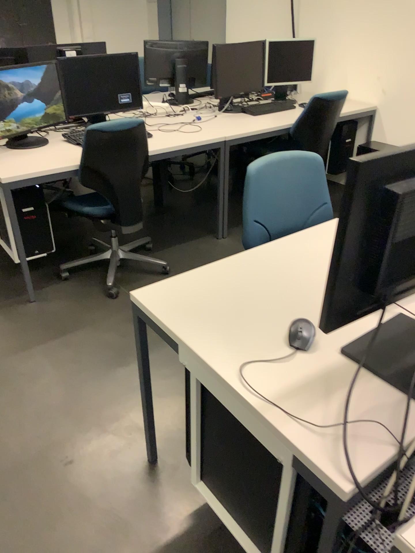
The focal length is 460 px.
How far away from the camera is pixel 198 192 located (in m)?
4.12

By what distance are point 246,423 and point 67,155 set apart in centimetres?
213

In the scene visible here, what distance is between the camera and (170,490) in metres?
1.60

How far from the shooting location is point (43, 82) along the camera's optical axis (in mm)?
2746

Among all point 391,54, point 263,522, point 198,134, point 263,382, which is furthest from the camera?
point 391,54

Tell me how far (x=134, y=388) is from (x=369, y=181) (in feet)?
5.06

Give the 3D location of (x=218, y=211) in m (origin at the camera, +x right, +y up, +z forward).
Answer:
(0.08, 0.41, 3.17)

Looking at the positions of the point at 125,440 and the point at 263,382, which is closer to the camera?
the point at 263,382

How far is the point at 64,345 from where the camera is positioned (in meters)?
2.28

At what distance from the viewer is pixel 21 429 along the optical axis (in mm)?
1821

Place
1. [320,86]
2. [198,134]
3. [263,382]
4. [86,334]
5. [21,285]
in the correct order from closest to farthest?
1. [263,382]
2. [86,334]
3. [21,285]
4. [198,134]
5. [320,86]

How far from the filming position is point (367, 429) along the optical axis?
35.8 inches

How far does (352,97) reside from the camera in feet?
12.9

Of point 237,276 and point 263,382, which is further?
point 237,276

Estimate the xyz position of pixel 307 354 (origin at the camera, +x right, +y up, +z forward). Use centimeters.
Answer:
(24, -20, 111)

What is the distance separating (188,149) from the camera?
284 cm

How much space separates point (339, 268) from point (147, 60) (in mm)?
3507

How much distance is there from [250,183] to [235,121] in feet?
5.97

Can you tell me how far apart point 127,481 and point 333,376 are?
37.6 inches

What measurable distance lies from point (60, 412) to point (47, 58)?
2417 mm

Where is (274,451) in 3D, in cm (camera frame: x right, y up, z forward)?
(14, -38, 95)

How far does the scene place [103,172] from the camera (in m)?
2.44

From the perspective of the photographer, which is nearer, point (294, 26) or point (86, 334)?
point (86, 334)
